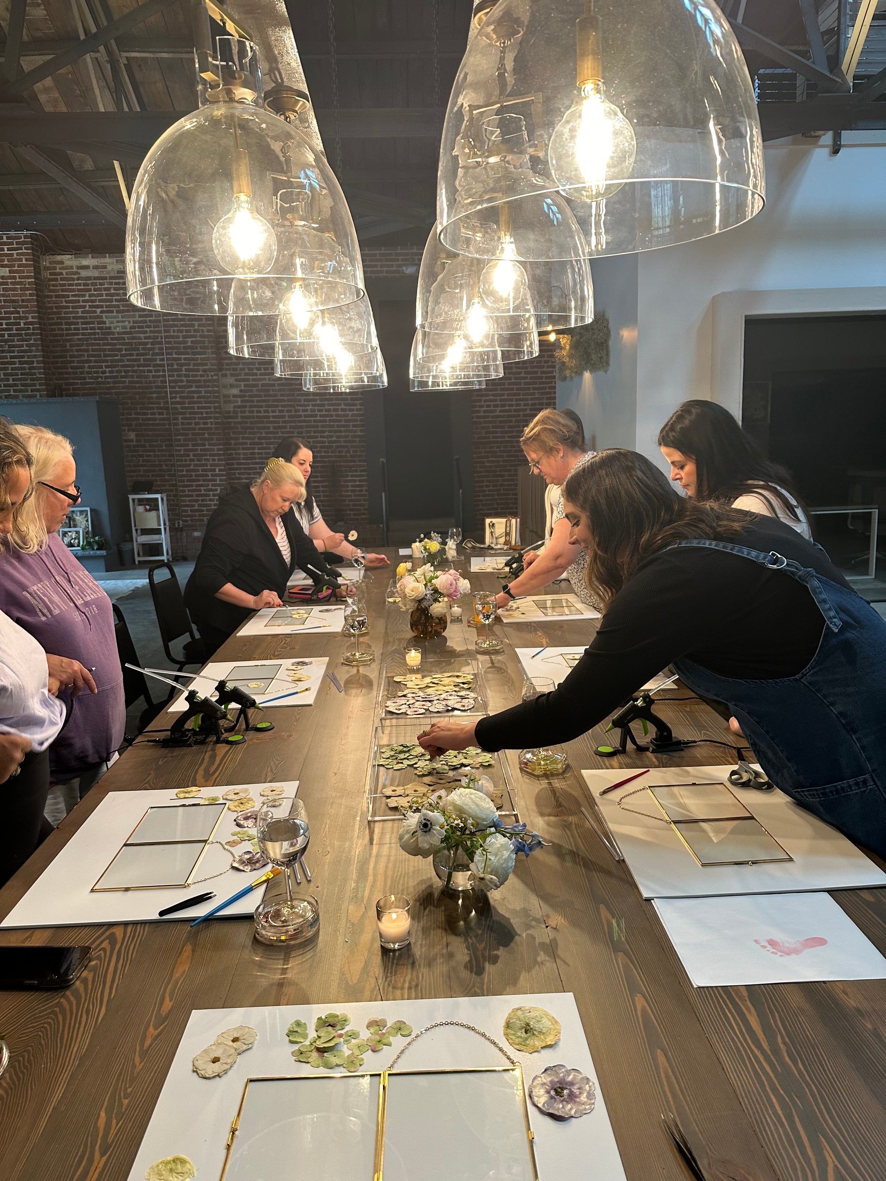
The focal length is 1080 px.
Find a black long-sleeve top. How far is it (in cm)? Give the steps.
Pixel: (675, 627)
Edges: (476, 737), (827, 556)
Apparent size = sqrt((827 - 476)^2 + (737 - 556)^2) = 395 px
Actual size ≈ 66.3 cm
Depth = focal length * actual size / apparent size = 1080 * 66.3 / 395 = 181.3 cm
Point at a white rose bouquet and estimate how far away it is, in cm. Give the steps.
Pixel: (467, 833)
Edges: (406, 811), (528, 855)
Apparent size = sqrt((528 - 406)^2 + (855 - 811)^2) = 130 px
Actual size ≈ 19.5 cm
Depth = focal length * actual size / apparent size = 1080 * 19.5 / 130 = 162.0 cm
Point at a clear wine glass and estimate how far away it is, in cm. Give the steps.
Pixel: (541, 753)
Edges: (535, 677), (545, 776)
Apparent size = sqrt((545 - 535)^2 + (776 - 677)^2) = 100 px
Actual size ≈ 19.6 cm
Depth = focal length * actual size / apparent size = 1080 * 19.6 / 100 = 211.7 cm
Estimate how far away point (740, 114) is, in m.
1.165
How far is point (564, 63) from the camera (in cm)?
112.8
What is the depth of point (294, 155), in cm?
145.5
